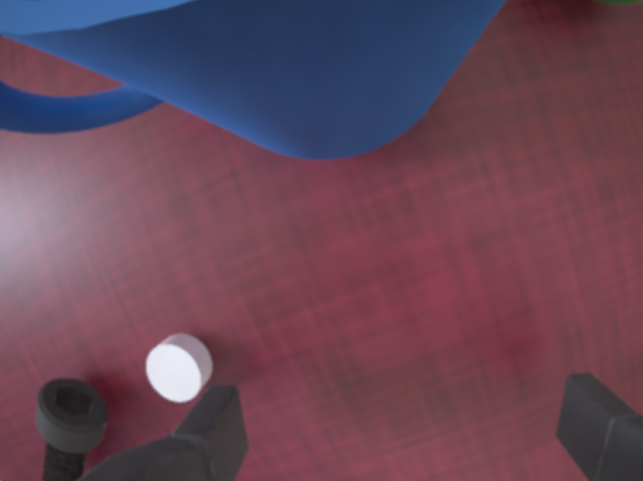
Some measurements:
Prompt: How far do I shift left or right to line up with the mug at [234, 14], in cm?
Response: 2.0 cm to the left

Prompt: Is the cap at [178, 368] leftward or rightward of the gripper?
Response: left

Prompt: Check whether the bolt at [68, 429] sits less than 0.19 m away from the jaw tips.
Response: yep

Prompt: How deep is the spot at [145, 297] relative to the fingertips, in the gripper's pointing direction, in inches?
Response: approximately 0.9 in

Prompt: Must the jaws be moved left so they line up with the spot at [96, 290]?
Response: yep

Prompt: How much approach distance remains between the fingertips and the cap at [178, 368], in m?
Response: approximately 0.010 m

